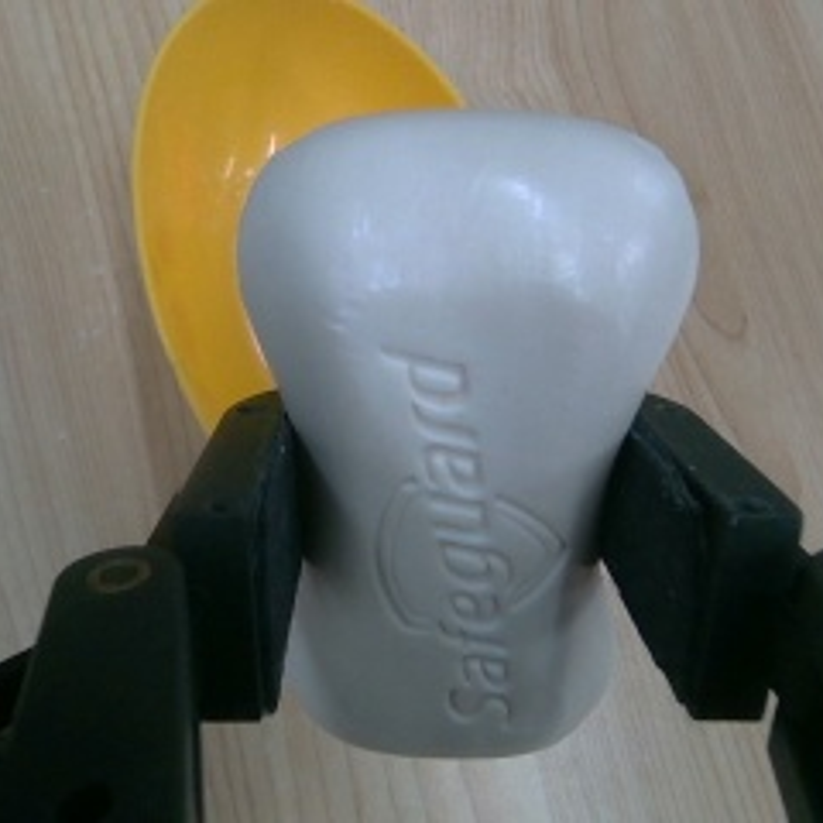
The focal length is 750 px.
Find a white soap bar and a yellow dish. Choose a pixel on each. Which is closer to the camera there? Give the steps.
White soap bar: at (468, 241), depth ≈ 7.7 cm
Yellow dish: at (234, 80), depth ≈ 16.8 cm
Depths: 7.7 < 16.8
Closer: white soap bar
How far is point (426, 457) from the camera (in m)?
0.084
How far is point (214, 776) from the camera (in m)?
0.183
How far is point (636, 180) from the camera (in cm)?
7.9
